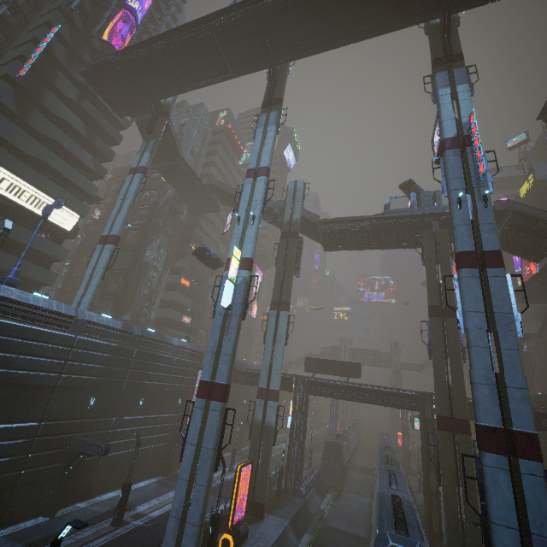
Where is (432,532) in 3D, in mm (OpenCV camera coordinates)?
(14166, 23101, 24438)

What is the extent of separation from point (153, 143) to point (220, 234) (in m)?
28.9

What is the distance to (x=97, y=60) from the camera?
103 feet

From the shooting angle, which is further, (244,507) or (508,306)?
(244,507)

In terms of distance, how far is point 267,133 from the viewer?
1024 inches

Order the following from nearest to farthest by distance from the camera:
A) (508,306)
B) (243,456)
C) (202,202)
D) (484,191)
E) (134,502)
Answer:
(508,306)
(484,191)
(134,502)
(243,456)
(202,202)

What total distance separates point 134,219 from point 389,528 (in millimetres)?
50213

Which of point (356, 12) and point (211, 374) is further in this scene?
point (356, 12)

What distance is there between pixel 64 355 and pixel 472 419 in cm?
3672

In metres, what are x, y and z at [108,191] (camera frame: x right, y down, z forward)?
(-32.32, -16.20, 53.72)

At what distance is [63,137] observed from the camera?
102ft

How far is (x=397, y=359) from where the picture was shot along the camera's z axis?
77938mm

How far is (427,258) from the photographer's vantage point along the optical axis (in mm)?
26703

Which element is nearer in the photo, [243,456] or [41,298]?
[41,298]

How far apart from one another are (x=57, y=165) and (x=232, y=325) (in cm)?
2892

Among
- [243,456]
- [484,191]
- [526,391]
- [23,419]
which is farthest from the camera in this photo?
[243,456]

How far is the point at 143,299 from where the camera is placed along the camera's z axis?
135 ft

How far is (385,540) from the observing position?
13.9 m

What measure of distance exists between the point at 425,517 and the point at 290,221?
3387 cm

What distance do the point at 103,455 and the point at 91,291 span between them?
13556mm

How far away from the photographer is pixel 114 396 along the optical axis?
80.2 ft

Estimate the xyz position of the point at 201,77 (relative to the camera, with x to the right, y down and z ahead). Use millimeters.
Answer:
(-8132, -22087, 30797)

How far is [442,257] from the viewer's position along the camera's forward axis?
2628 cm
